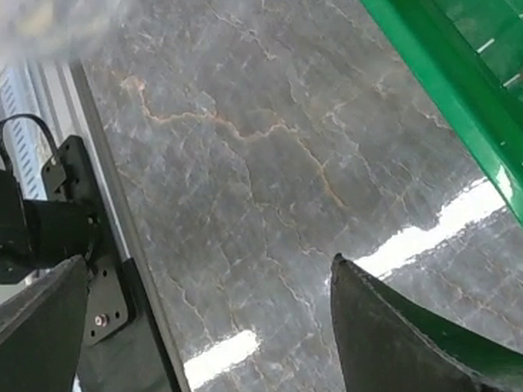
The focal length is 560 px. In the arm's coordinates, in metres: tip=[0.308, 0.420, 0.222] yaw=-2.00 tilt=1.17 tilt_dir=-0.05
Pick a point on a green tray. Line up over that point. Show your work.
Green tray: pixel (461, 52)
Spot straight below the gripper: (459, 275)
Error right in the image ~ 0.015 m
Error up in the image ~ 0.121 m
Image right, in the arm's axes = (cos(yaw), sin(yaw)) = (cos(-2.00), sin(-2.00)) = (-0.416, -0.909)
Image up, in the arm's axes = (-sin(yaw), cos(yaw)) = (0.909, -0.416)
Move = error right * image right + error up * image up = 0.015 * (-0.416, -0.909) + 0.121 * (0.909, -0.416) = (0.104, -0.064) m
Goal = tip + move = (0.308, 0.420) + (0.104, -0.064) = (0.412, 0.356) m
Length of the move = sqrt(0.104**2 + (-0.064)**2) = 0.122 m
Lined up to begin with (within 0.02 m)? 0.122 >= 0.02, so no
